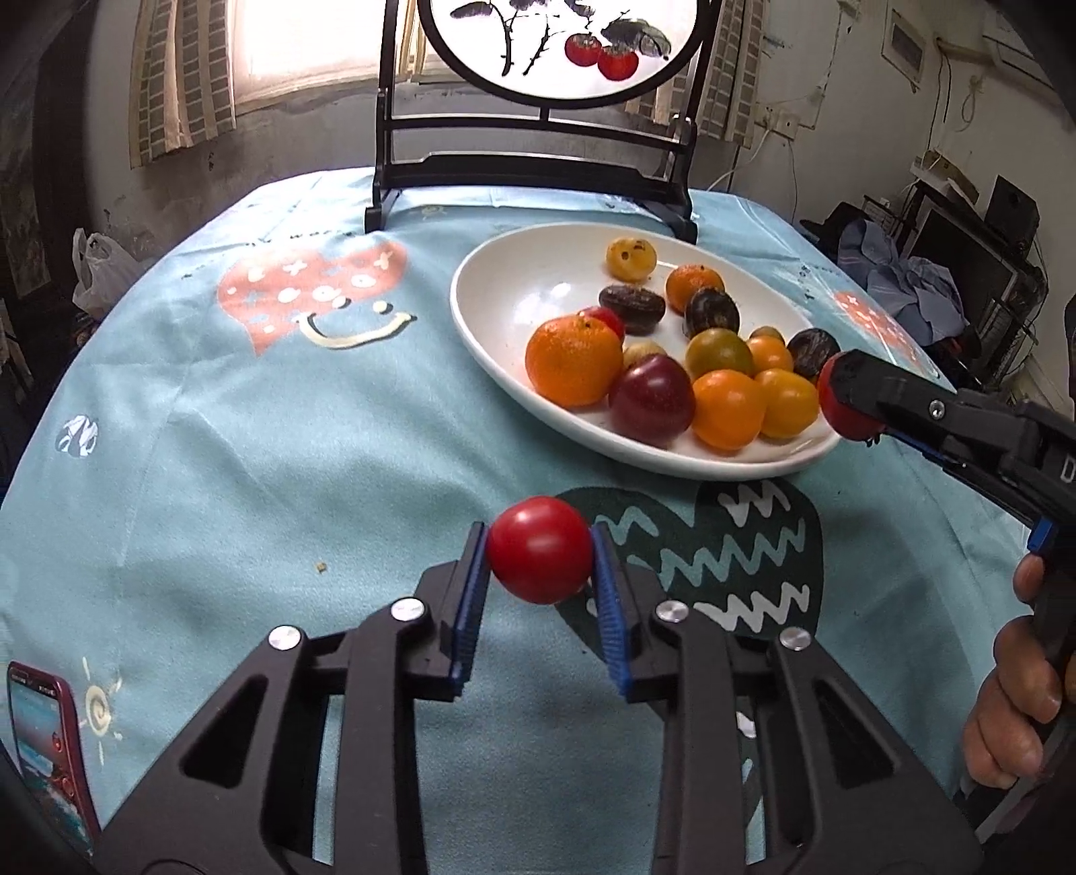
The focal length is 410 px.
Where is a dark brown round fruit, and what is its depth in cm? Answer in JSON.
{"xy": [637, 305], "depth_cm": 24.0}
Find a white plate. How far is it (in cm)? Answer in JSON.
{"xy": [524, 278], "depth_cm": 27.6}
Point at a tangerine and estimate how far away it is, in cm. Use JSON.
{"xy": [573, 359], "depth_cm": 17.9}
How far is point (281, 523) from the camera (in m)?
0.14
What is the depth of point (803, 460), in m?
0.16
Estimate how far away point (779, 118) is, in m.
0.82
